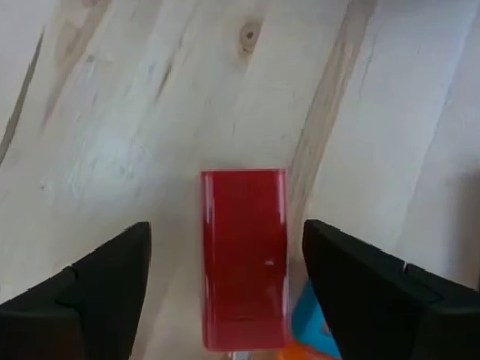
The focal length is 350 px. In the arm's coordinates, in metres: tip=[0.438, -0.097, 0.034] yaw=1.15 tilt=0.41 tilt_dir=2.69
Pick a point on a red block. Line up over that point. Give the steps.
Red block: at (245, 259)
Going straight down, the gripper lands at: (235, 241)
Gap right in the picture ≈ 0.002 m
Gap up in the picture ≈ -0.005 m
Picture right, in the arm's axes = (cos(yaw), sin(yaw)) = (cos(1.15), sin(1.15)) = (0.408, 0.913)
Picture up, in the arm's axes = (-sin(yaw), cos(yaw)) = (-0.913, 0.408)
Move = gap right × picture right + gap up × picture up = 0.002 × (0.408, 0.913) + (-0.005) × (-0.913, 0.408) = (0.005, 0.000) m
Goal = tip + move = (0.438, -0.097) + (0.005, 0.000) = (0.443, -0.097) m
Length of the move = √(0.005² + 0.000²) = 0.005 m
Lined up already (within 0.02 m)? 0.005 < 0.02, so yes
